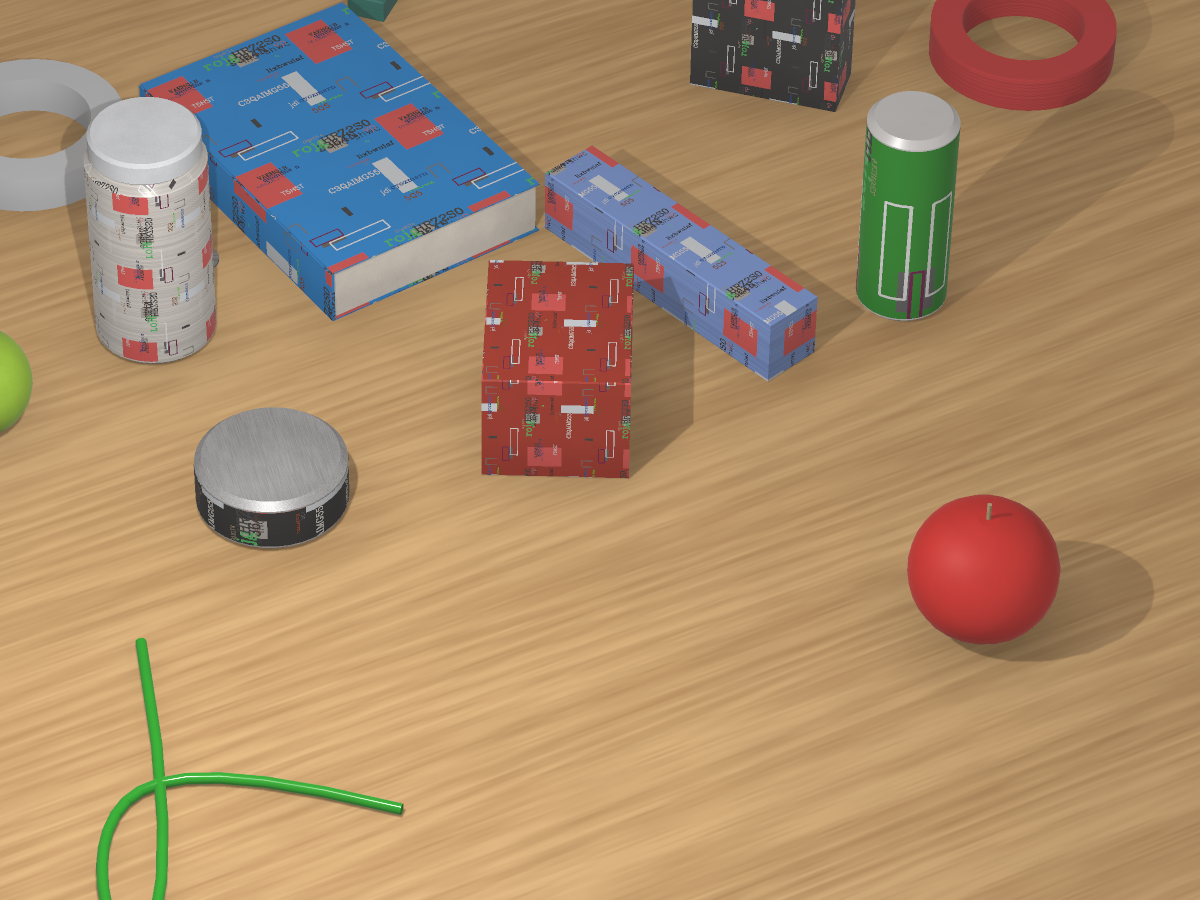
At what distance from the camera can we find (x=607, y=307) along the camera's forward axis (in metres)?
2.677

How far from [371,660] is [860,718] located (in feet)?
0.865

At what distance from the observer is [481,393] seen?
2637 millimetres

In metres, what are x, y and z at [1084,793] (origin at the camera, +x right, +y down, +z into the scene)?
(0.253, 0.179, 2.505)

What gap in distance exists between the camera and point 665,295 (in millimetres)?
2776

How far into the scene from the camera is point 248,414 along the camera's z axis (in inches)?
104.78

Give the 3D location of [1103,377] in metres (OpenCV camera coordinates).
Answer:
(0.288, -0.042, 2.747)

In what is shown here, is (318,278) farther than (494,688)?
Yes

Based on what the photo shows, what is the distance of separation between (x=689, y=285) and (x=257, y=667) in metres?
0.367

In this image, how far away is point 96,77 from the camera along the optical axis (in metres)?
2.900

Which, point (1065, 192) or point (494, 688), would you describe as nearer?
point (494, 688)

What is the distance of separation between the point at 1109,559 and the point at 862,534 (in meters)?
0.136

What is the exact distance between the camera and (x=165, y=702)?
2.545 meters

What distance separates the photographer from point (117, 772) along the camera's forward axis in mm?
2507

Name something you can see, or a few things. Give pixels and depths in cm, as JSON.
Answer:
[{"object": "can", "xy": [271, 477], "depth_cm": 262.4}]

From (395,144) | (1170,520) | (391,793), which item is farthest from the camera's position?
(395,144)

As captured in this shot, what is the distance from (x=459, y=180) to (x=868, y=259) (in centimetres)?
24.8

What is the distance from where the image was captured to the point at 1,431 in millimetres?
2682
